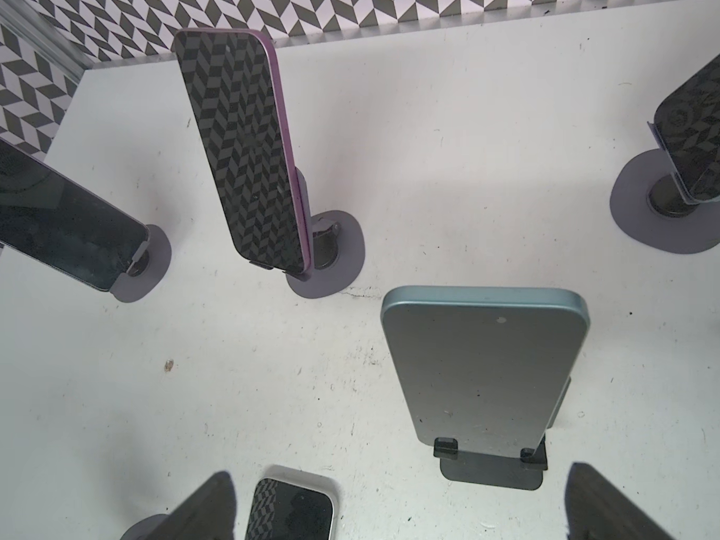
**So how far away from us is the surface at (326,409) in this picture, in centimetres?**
29.1cm

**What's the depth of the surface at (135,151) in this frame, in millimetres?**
490mm

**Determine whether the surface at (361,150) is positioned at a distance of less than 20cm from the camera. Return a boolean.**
false

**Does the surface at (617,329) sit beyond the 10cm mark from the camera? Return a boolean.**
true

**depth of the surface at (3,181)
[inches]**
12.4in

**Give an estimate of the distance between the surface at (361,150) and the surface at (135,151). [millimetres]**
317mm

